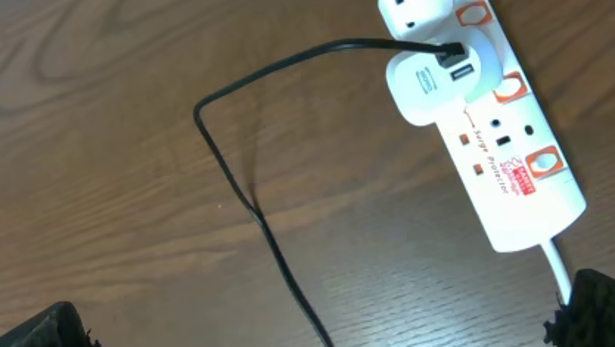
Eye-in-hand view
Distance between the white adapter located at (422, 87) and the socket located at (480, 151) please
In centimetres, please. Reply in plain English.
distance from the white adapter located at (422, 87) to the socket located at (480, 151) is roughly 6.1 centimetres
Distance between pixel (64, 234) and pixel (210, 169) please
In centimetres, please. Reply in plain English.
distance from pixel (64, 234) to pixel (210, 169) is roughly 18.8 centimetres
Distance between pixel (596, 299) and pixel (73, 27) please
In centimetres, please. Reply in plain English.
distance from pixel (596, 299) to pixel (73, 27) is roughly 51.0 centimetres
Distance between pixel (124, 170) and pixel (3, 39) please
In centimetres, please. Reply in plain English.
distance from pixel (124, 170) to pixel (3, 39) is roughly 21.0 centimetres
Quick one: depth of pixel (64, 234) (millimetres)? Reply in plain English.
The distance between the lens and pixel (64, 234) is 495 millimetres.
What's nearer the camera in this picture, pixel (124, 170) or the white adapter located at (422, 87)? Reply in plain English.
Of the white adapter located at (422, 87) and pixel (124, 170), the one nearer the lens is the white adapter located at (422, 87).
